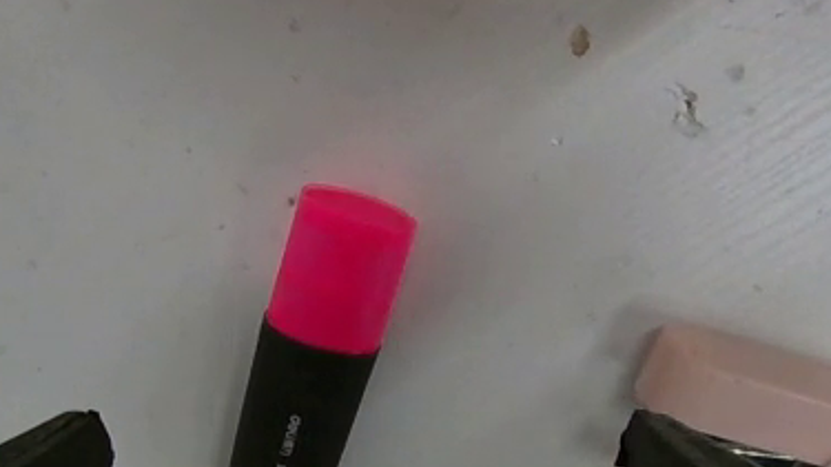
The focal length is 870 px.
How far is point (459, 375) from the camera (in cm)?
21.1
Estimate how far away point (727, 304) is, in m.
0.20
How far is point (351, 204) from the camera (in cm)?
18.4
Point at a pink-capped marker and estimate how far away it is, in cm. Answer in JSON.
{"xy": [351, 240], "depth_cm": 18.1}
